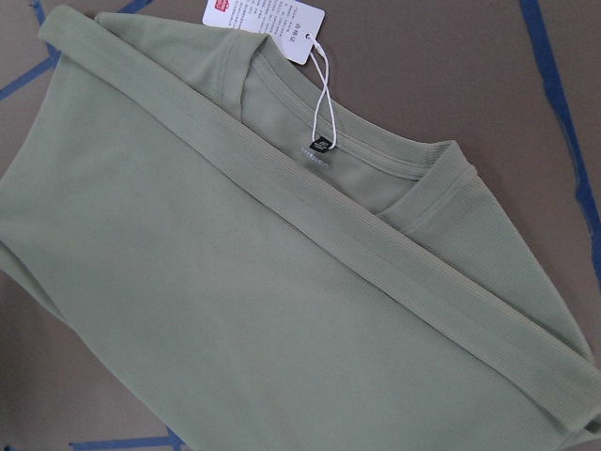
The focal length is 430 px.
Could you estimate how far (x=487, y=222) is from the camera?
0.291 meters

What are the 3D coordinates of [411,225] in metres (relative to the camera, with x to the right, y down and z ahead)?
(0.079, 0.001, 0.310)

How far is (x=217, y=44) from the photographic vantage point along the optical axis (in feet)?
1.143

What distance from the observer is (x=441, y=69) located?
290 mm

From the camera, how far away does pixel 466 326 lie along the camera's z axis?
0.302 metres

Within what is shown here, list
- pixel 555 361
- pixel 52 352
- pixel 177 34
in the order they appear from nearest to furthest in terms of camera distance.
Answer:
1. pixel 555 361
2. pixel 177 34
3. pixel 52 352

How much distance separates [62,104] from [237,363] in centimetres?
29.6

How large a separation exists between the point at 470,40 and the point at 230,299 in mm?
265

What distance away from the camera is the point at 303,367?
1.158ft

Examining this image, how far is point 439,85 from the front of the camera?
11.48 inches

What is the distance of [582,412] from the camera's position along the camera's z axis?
27.7 cm

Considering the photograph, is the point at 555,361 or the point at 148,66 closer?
the point at 555,361

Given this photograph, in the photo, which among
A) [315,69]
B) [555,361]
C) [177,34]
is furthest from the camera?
[177,34]

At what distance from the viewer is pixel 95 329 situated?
43.8 cm

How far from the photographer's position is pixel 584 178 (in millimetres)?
268

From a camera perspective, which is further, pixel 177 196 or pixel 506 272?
pixel 177 196

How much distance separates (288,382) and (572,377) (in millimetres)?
205

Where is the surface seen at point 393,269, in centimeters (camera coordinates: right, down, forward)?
(6.7, 3.3, 31.6)

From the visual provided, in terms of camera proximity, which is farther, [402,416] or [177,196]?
[177,196]

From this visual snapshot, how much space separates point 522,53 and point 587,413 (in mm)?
232

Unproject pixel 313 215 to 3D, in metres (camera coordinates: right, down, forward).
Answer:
(0.009, -0.006, 0.333)

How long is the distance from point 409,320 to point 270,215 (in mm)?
135
